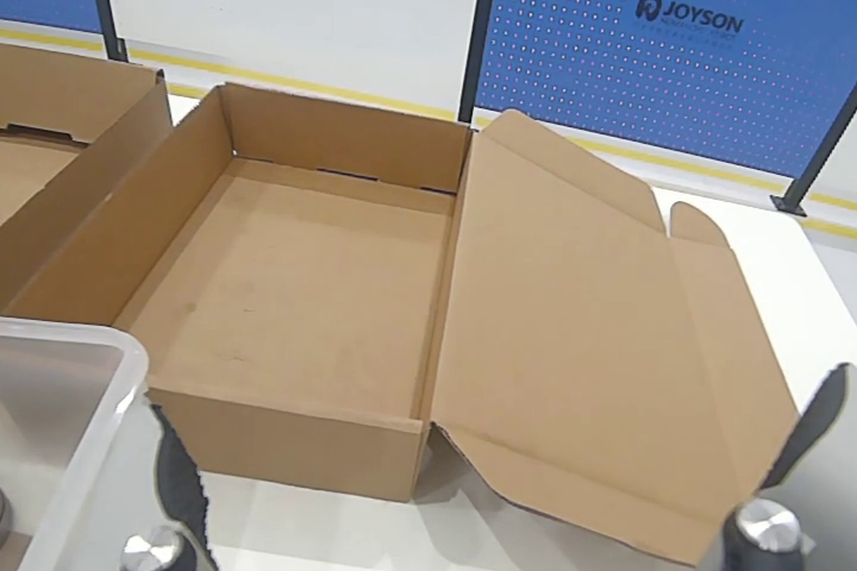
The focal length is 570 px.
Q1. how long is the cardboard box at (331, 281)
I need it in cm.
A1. roughly 48.3 centimeters

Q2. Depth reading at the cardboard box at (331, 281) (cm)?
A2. roughly 41.6 centimeters

